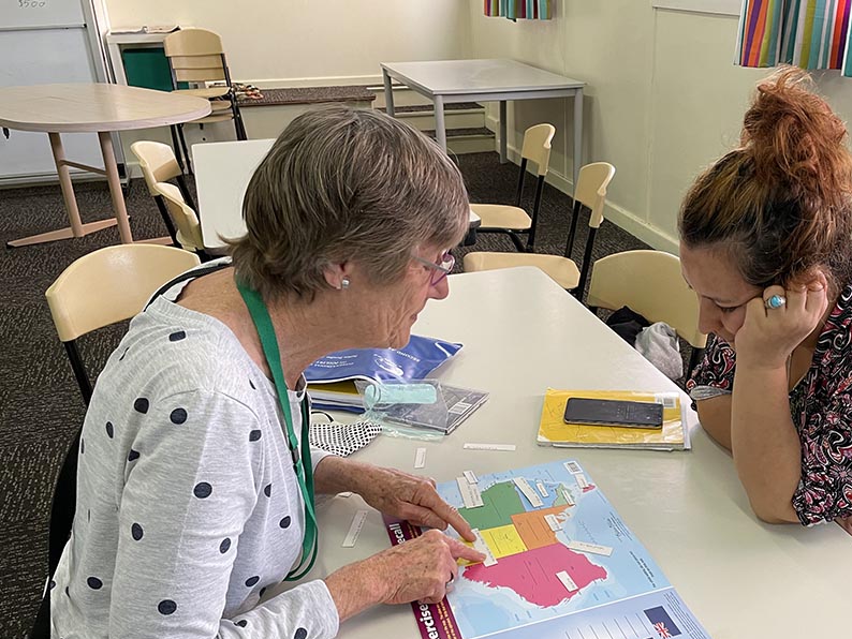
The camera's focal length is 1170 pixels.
Between the surface at (259, 543) and the black smartphone, what's closest to the camera? the surface at (259, 543)
Estimate the camera's range to the woman with curly hair in bun at (841, 363). Measure in meters. 1.59m
how far the green lanyard at (289, 425) from the white polka dot sweater at (179, 537)
Measure in meters. 0.21m
depth from camera for the white polka dot sweater
Measure in meters. 1.26m
is the blue plastic folder further away than 0.93m from cam
Return a boolean. true
